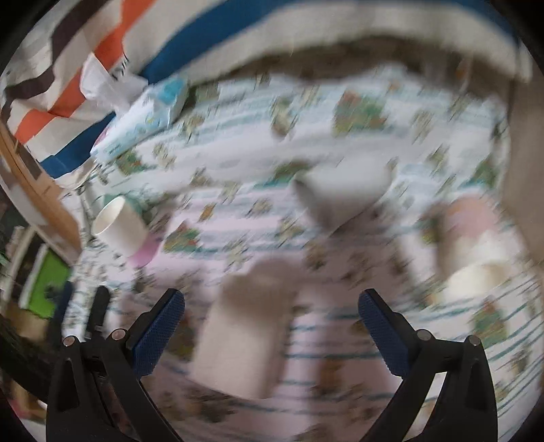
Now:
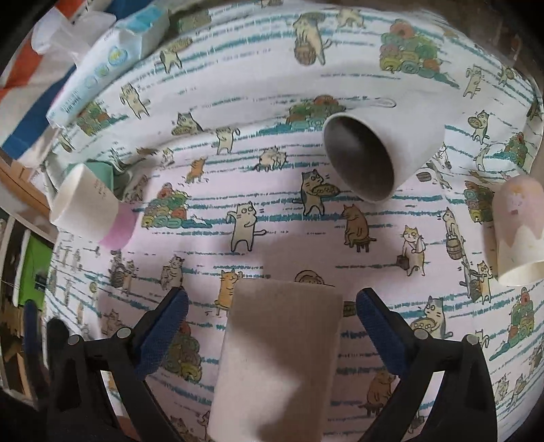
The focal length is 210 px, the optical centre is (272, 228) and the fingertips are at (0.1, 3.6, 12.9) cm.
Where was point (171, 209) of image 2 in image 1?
[186, 240]
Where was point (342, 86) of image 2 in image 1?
[308, 151]
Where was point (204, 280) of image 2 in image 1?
[204, 290]
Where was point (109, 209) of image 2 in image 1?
[139, 235]
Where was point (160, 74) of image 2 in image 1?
[183, 141]
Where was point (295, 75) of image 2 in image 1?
[273, 146]
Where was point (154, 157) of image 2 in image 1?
[175, 201]
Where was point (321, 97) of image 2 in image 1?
[294, 161]
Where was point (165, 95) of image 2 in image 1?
[186, 156]
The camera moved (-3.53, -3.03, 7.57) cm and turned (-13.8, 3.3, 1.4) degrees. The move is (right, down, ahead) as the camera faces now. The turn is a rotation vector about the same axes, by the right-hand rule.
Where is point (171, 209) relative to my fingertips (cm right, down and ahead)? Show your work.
Match in image 1: (186, 240)
Lens distortion: too large to triangulate
Estimated depth: about 22.5 cm
Right of the camera: about -11.8 cm
Down from the camera: about -2.3 cm
From the fingertips = (right, down, depth) - fingertips = (-11.8, -2.3, 22.5) - (0.1, 3.6, 12.9) = (-11.9, -5.9, 9.6) cm
Would closing now pinch that exact spot? no
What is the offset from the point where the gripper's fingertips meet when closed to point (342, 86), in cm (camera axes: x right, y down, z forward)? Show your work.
Match in image 1: (308, 151)
Lens distortion: too large to triangulate
Estimated depth: about 15.8 cm
Right of the camera: about 6.7 cm
Down from the camera: about -13.6 cm
From the fingertips = (right, down, depth) - fingertips = (6.7, -13.6, 15.8) - (0.1, 3.6, 12.9) = (6.6, -17.2, 2.9) cm
Would closing now pinch that exact spot? no
